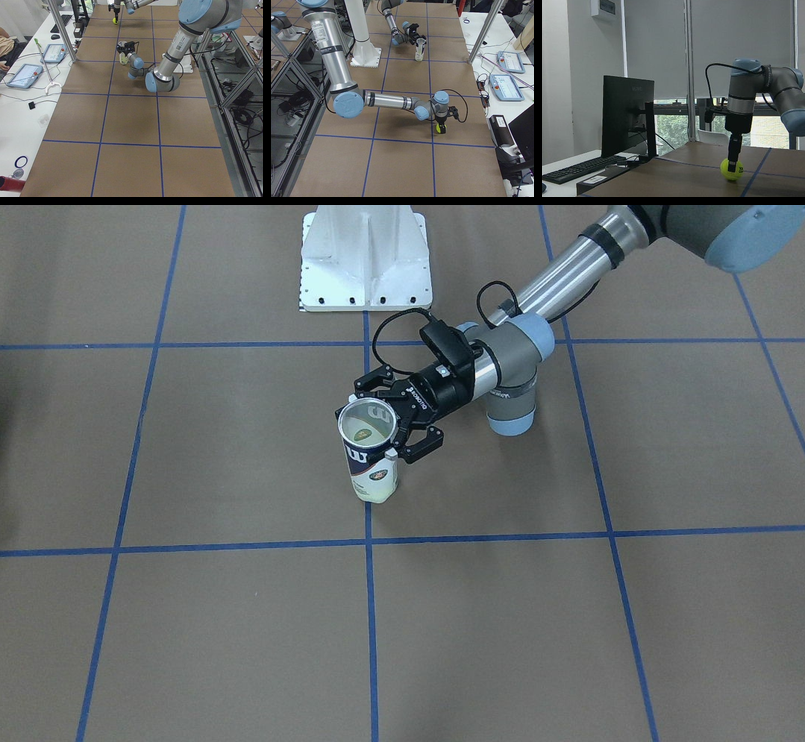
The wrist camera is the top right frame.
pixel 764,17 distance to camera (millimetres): 2387
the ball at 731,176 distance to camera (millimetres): 785
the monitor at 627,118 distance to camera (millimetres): 1124
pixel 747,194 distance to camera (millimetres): 691
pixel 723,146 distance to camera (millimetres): 1260
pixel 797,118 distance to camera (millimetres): 655
